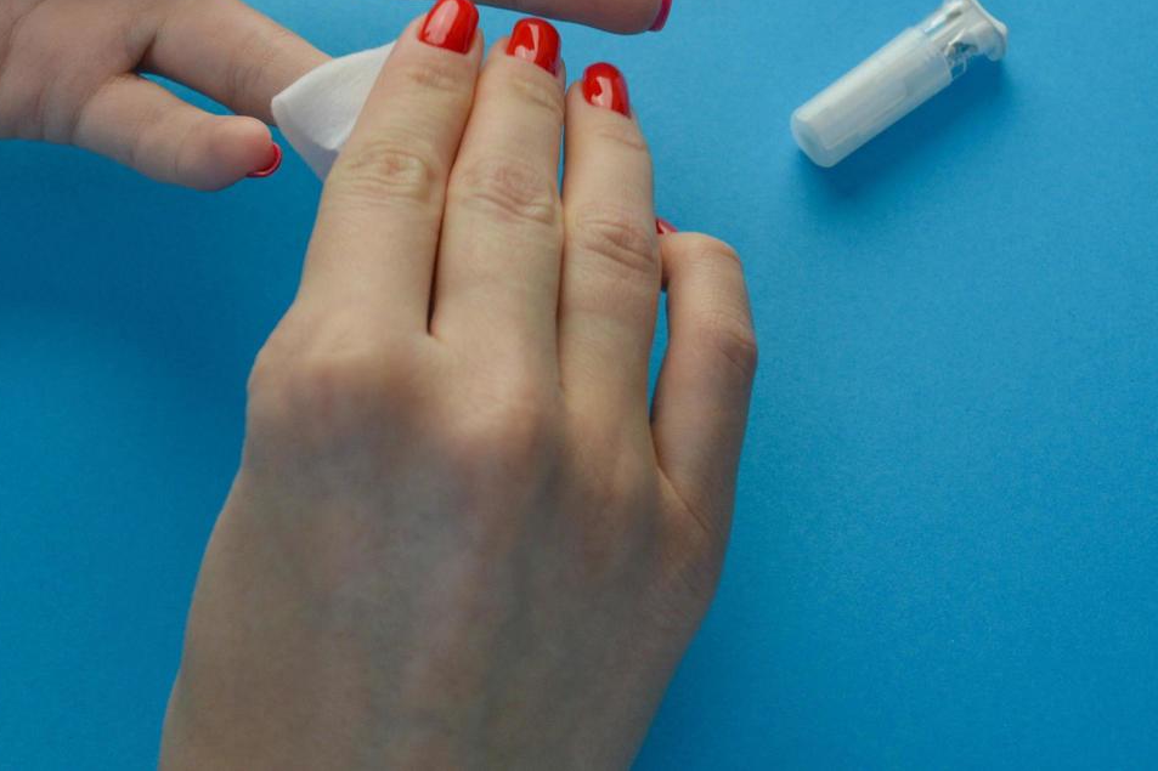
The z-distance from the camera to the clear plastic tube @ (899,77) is 0.235m.
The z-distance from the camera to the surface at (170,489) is 0.222m.
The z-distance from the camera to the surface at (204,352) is 0.225m.
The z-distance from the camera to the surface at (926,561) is 0.226m.
